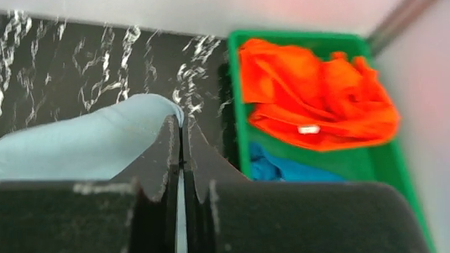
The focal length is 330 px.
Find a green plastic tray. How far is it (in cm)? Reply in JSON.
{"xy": [379, 163], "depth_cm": 51.6}
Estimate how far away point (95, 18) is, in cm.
62.3
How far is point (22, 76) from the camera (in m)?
0.565
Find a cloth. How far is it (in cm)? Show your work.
Position in the image: (316, 104)
Edges: (309, 148), (323, 60)
Apparent size = sqrt((323 - 309)**2 + (148 - 60)**2) = 89 px
True size ~ 14.5 cm
Depth = focal length * true size / apparent size = 330 * 14.5 / 89 = 53.8 cm
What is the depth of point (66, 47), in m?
0.600
